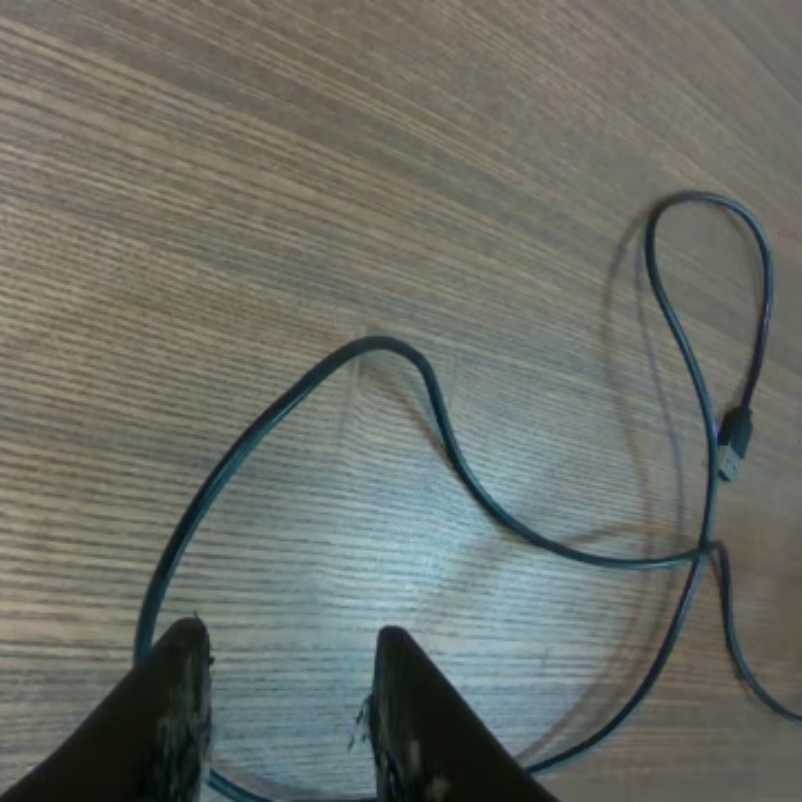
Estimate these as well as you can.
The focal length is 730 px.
How far should I advance the hand so its fingertips are level with the small plug at [736, 426]? Use centimeters. Round it. Tell me briefly.
Answer: About 21 centimeters.
Operator check: the small plug at [736, 426] left or right of TCP? Tell me briefly.
Answer: Looks like right.
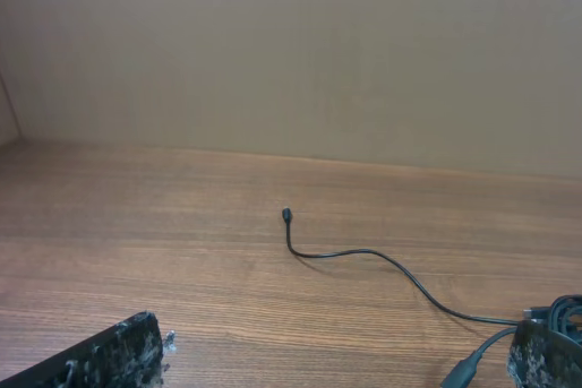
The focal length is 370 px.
How far should I advance the hand so its fingertips are level with the small plug at [460, 377]? Use centimeters. Round it. Tell me briefly.
Answer: About 11 centimeters.
Operator check: the small plug at [460, 377] left or right of TCP? Tell me briefly.
Answer: Looks like right.
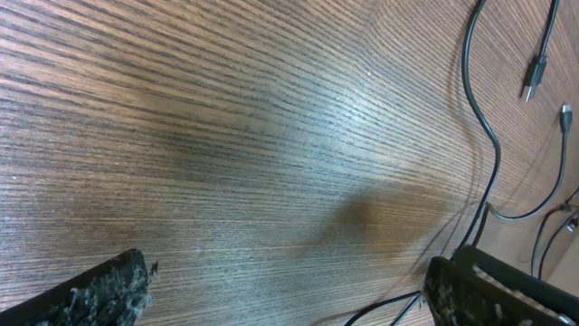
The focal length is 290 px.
How far should I advance the hand so its fingertips are level with the small plug at [536, 69]? Use centimeters. Round it. Tell me briefly.
Answer: About 16 centimeters.
Operator check: the small plug at [536, 69] left or right of TCP? Tell me briefly.
Answer: Looks like right.
